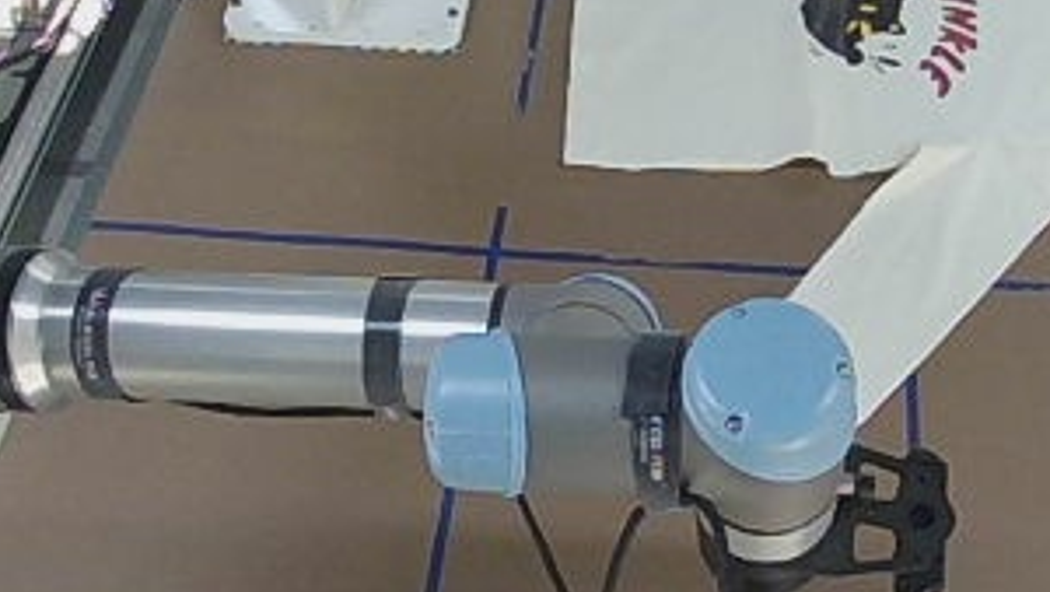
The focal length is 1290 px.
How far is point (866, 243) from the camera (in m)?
1.258
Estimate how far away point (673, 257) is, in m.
1.251
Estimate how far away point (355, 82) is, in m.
1.384
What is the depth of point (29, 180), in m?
2.251
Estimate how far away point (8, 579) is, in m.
1.056
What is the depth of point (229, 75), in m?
1.387
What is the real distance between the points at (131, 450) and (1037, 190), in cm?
88.6
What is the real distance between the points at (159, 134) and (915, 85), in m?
0.792
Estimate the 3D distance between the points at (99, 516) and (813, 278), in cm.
66.5
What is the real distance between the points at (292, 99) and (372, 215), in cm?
19.0
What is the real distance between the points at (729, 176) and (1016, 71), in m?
0.343
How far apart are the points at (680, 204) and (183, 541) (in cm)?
55.2
